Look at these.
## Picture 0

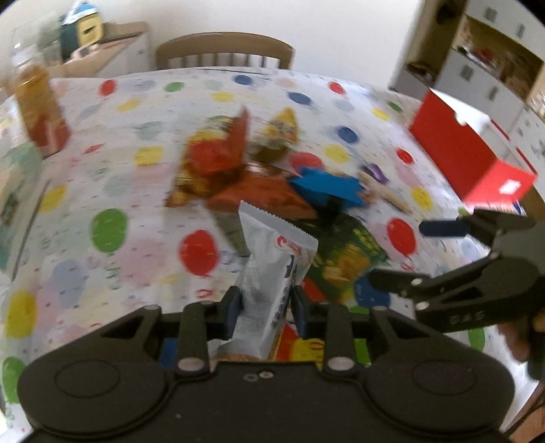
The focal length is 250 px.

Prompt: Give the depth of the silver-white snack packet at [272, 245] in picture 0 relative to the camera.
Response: 14.1 cm

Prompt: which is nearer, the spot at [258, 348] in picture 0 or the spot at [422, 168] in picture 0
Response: the spot at [258, 348] in picture 0

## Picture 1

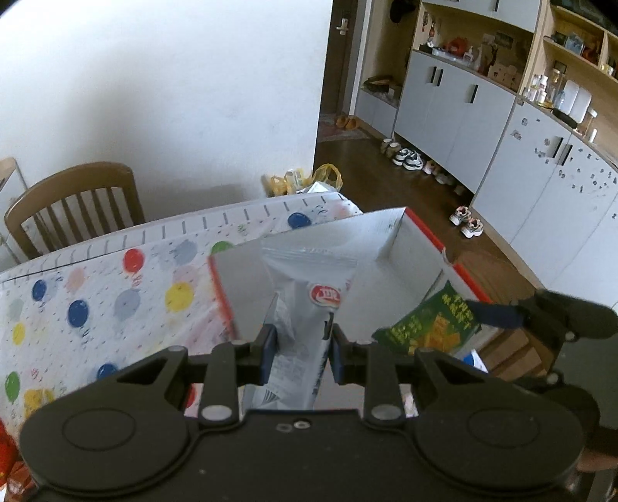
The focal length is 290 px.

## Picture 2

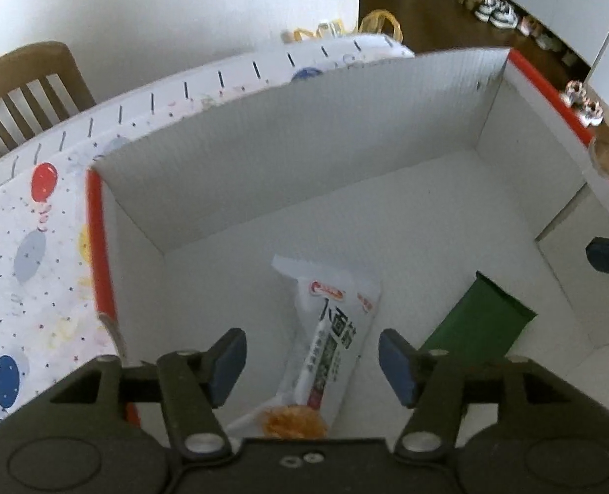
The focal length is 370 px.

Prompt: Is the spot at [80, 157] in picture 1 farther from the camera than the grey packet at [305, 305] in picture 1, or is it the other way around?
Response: the spot at [80, 157] in picture 1

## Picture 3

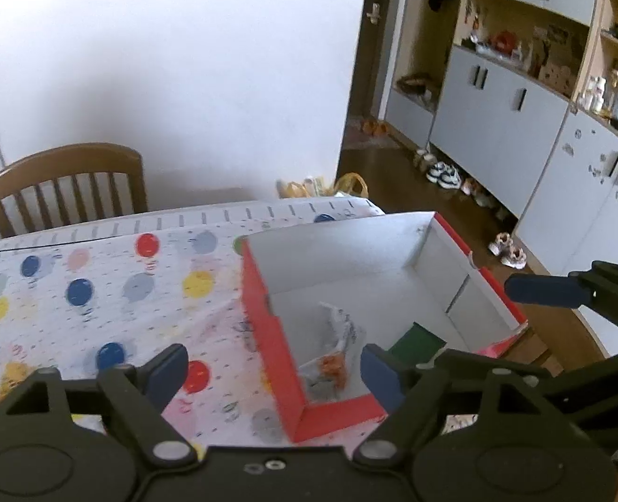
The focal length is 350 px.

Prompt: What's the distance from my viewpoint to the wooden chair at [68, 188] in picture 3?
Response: 74.0 cm

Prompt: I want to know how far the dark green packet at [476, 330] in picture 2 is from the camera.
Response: 20.8 cm

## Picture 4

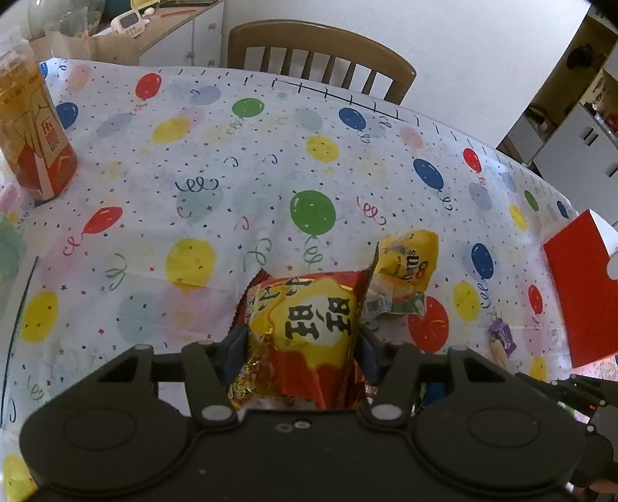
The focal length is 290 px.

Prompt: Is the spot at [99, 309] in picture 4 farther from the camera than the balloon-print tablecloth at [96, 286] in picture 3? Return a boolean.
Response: false

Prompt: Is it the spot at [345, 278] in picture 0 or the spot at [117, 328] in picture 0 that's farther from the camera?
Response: the spot at [345, 278] in picture 0

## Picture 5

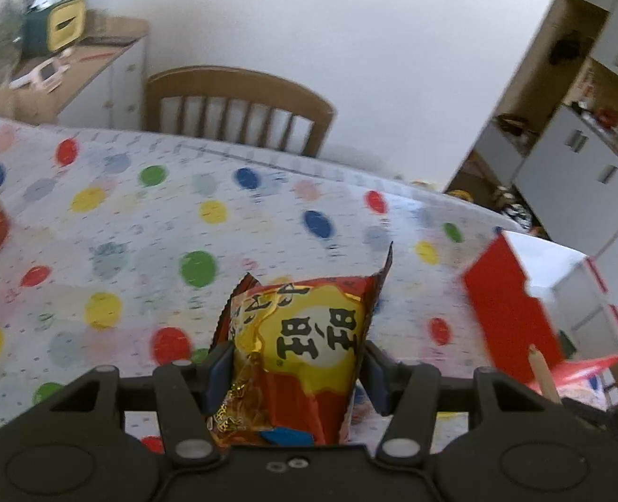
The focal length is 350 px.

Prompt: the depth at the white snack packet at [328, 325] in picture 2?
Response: 18.5 cm

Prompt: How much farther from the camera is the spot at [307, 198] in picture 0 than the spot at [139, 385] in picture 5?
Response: 12.3 cm

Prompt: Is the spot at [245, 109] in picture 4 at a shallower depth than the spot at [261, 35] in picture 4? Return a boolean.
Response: true

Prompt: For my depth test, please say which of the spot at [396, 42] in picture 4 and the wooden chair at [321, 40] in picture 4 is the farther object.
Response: the spot at [396, 42] in picture 4

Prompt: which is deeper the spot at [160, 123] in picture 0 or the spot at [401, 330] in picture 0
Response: the spot at [160, 123] in picture 0

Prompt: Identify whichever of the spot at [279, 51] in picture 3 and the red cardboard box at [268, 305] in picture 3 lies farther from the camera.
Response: the spot at [279, 51] in picture 3

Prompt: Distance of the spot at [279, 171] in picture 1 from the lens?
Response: 126.3 cm

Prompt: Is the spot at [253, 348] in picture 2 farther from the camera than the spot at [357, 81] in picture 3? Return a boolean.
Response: false

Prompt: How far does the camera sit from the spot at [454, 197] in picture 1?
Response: 195.0 cm

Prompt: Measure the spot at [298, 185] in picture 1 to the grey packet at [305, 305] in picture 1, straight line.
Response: 120.6 cm

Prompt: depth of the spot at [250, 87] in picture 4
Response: 33.9 cm

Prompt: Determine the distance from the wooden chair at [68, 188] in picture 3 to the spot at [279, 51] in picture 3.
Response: 77.3 cm

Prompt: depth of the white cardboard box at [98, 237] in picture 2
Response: 15.4 cm

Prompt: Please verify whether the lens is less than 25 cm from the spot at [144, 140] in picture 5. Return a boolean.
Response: false

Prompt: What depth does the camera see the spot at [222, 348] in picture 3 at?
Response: 38.9 cm

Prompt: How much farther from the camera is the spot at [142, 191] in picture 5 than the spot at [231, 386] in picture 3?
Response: 7.3 cm

